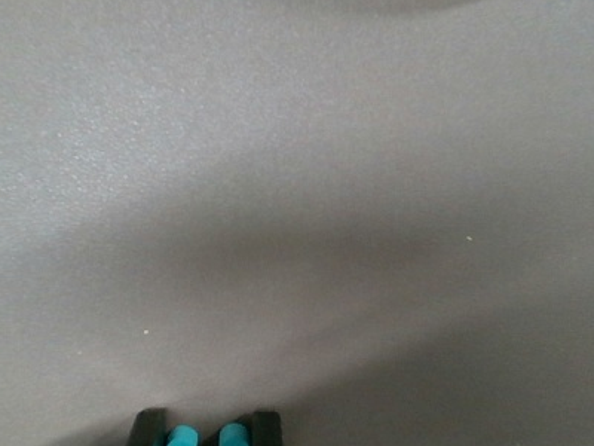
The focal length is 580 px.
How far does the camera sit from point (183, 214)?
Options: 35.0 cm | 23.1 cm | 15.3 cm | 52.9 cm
15.3 cm
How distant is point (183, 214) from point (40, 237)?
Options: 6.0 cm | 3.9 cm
3.9 cm
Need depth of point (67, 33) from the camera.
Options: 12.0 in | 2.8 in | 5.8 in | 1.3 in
5.8 in
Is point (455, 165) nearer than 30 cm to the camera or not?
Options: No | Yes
Yes
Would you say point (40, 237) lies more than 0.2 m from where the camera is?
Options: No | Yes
No
